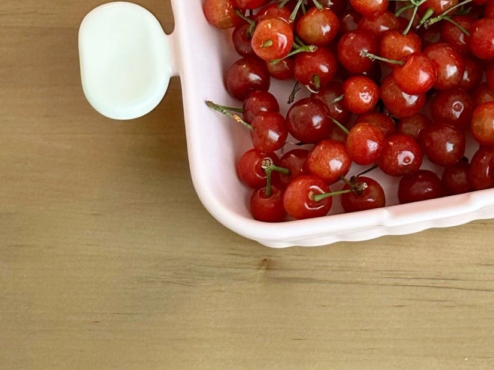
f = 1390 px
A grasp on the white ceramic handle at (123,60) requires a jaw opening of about 4.0 centimetres.
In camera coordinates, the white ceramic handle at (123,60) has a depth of 61.7 centimetres.
